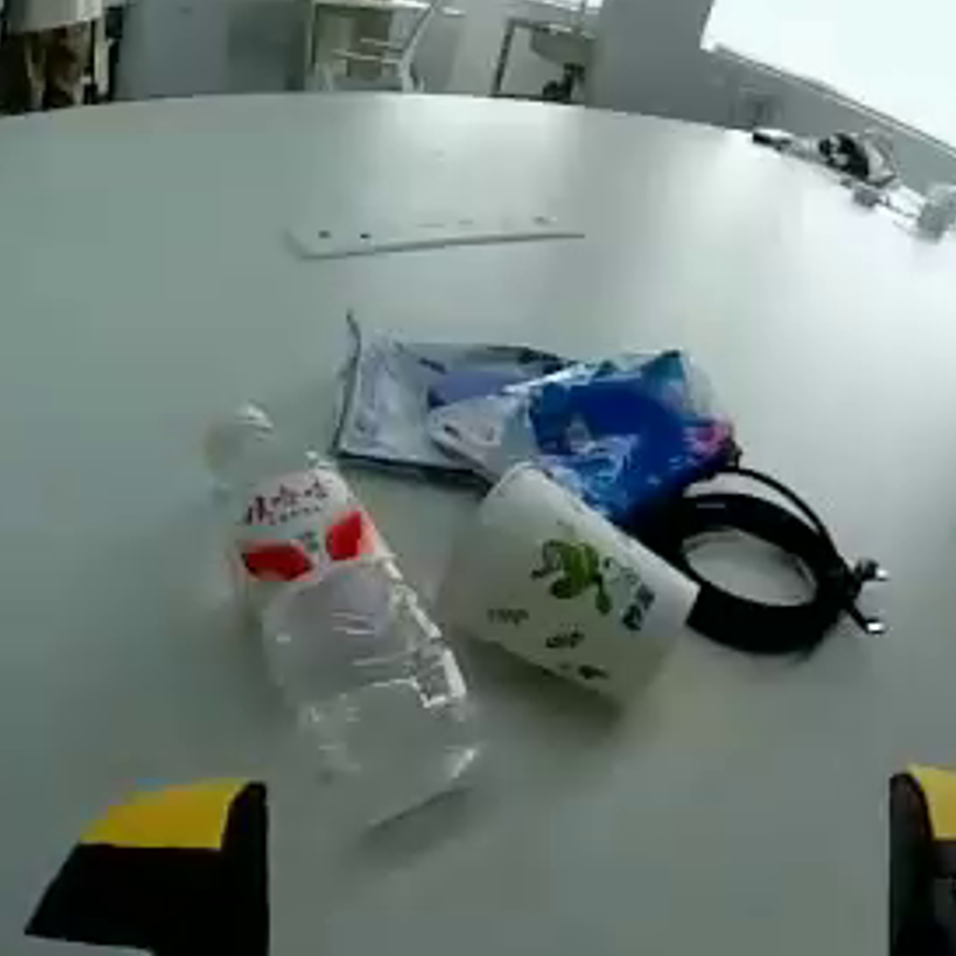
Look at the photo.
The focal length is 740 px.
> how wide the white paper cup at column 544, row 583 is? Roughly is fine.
Maybe 80mm.
